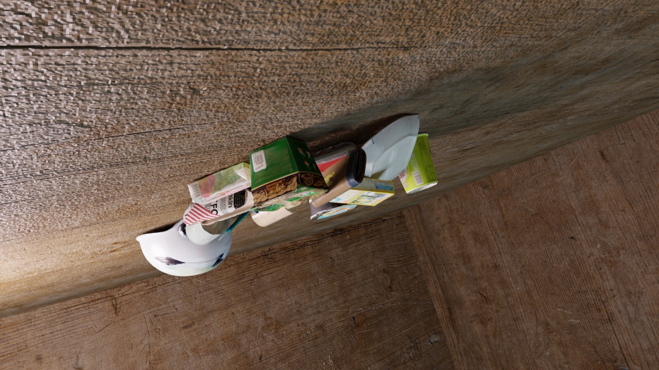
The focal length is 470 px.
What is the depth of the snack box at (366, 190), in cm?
99.0
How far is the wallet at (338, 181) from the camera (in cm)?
88.0
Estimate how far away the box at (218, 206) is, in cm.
107.7
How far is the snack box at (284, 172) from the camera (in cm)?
82.9
